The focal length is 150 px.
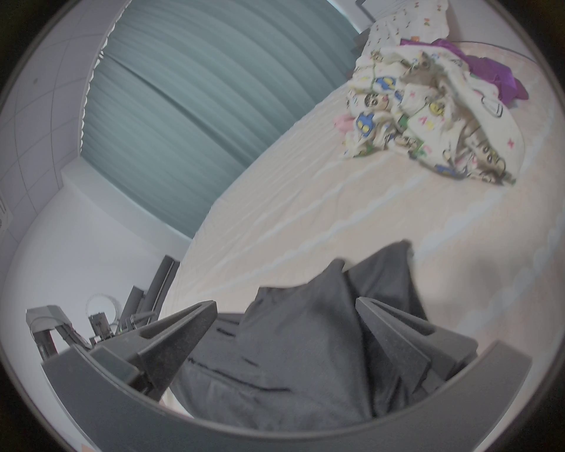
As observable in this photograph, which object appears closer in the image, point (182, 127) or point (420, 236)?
point (420, 236)

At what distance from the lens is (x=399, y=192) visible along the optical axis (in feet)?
0.501

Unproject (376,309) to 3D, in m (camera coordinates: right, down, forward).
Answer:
(0.052, 0.046, 0.069)

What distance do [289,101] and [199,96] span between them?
2.639 feet

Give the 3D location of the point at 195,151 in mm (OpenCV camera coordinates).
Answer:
(-916, -784, 1377)

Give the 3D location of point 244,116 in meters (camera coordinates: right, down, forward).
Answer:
(-0.338, -0.978, 1.165)

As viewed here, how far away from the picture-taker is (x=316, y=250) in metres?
0.200

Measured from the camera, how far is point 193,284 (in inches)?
20.42

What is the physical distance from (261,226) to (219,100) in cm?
139.2

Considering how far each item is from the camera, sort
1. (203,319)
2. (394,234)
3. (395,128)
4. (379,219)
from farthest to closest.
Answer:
1. (395,128)
2. (379,219)
3. (394,234)
4. (203,319)

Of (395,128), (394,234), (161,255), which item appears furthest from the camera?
(161,255)

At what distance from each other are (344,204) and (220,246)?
43.4cm

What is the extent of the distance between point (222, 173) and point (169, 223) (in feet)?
4.513

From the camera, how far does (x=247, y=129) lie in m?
1.253

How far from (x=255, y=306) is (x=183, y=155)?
1821 mm

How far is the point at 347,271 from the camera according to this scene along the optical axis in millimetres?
143

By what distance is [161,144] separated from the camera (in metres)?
1.272

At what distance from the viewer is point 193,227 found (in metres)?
2.180

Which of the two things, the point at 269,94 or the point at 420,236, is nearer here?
the point at 420,236

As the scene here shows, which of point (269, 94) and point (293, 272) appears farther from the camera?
point (269, 94)

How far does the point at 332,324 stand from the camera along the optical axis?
0.118m

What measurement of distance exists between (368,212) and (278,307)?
0.520 ft

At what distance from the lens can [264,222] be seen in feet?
1.192
